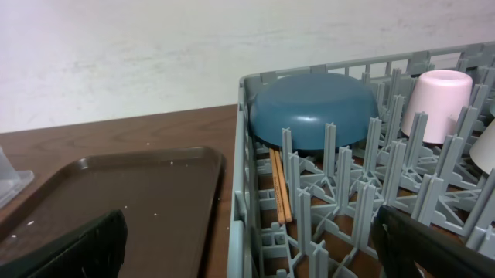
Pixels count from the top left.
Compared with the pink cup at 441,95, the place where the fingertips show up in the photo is lower.
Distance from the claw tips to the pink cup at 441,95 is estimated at 35 cm.
